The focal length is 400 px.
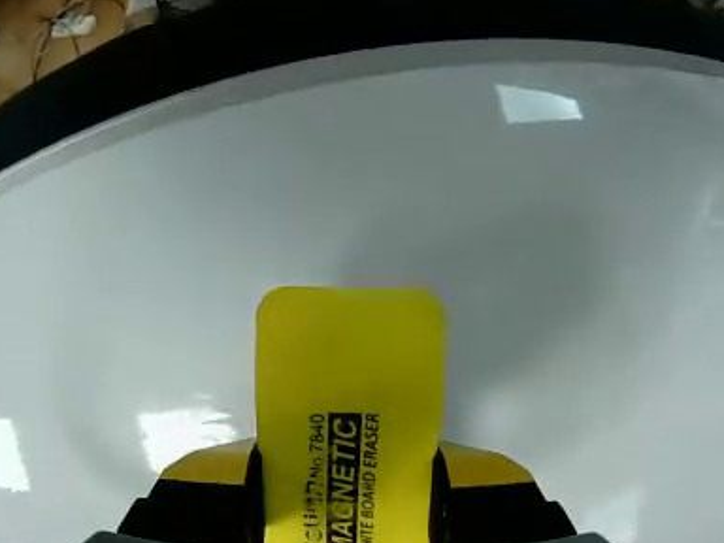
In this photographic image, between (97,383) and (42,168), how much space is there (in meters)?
0.126

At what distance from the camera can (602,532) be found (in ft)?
0.496

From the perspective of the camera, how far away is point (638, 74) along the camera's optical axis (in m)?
0.180

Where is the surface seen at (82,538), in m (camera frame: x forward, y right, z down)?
(0.142, -0.155, 0.150)

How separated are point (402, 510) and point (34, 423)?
199mm

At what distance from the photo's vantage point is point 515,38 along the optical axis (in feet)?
0.587

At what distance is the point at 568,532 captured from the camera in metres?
0.055

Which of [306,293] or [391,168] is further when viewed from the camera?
[391,168]

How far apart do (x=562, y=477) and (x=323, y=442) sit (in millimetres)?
139

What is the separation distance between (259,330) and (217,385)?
8.3cm

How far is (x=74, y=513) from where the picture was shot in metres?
0.144

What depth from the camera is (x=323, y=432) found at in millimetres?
88

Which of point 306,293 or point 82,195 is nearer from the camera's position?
point 306,293

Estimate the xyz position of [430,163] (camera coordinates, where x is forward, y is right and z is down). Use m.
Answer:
(0.169, 0.030, -0.048)

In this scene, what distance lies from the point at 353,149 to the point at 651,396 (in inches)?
7.70

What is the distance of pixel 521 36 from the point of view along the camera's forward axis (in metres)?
0.179

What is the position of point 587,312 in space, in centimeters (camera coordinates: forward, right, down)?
(16.4, 10.5, 1.9)

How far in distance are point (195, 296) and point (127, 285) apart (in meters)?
0.036

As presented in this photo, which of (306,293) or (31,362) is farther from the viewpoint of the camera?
(31,362)

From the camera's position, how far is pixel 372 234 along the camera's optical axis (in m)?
0.165

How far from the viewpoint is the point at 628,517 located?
0.152m
